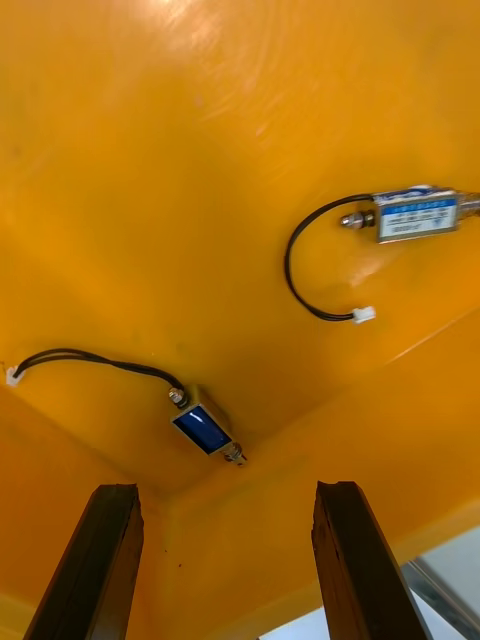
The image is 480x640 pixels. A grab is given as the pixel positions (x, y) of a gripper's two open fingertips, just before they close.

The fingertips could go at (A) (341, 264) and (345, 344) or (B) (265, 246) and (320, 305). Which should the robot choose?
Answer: A

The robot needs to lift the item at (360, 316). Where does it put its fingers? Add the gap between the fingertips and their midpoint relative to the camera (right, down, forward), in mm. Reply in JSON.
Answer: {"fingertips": [[336, 276], [336, 337]], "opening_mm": 28, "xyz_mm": [42, -1, 157]}

